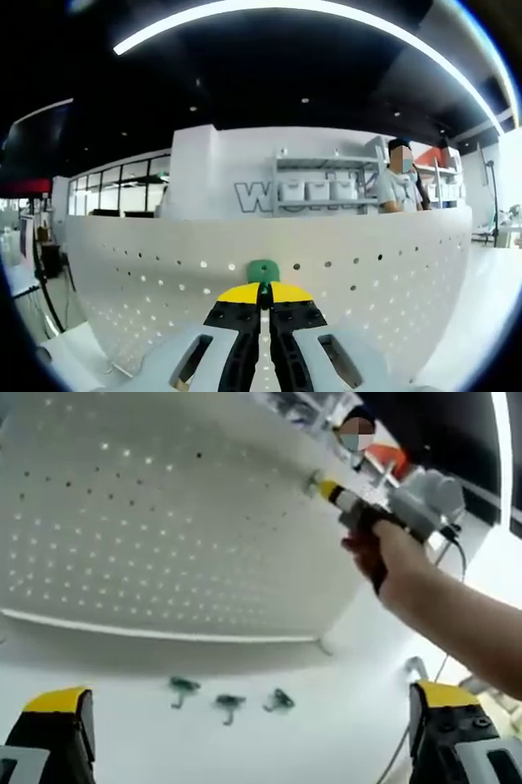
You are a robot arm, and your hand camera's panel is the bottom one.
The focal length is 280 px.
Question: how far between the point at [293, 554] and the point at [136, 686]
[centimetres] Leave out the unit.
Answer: 31.7

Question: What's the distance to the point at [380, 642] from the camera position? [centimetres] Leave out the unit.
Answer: 92.0

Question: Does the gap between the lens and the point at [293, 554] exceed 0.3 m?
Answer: yep

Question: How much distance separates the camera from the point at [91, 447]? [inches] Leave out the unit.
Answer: 8.7

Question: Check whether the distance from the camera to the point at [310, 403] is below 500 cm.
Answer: yep

